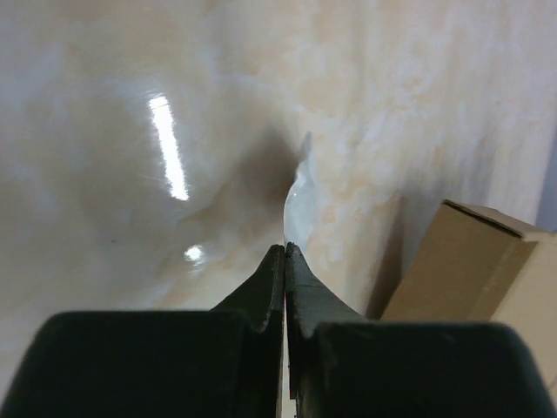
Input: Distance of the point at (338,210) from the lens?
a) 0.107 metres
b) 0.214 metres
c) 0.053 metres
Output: b)
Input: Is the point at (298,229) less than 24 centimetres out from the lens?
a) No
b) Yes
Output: b)
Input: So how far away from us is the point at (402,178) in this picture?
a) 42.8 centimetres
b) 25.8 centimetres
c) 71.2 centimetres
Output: b)
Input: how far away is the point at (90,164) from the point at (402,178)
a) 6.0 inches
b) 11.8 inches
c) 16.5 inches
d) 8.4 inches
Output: d)
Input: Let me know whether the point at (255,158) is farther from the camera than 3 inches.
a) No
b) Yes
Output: b)
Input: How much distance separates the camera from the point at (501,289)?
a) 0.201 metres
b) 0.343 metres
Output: a)
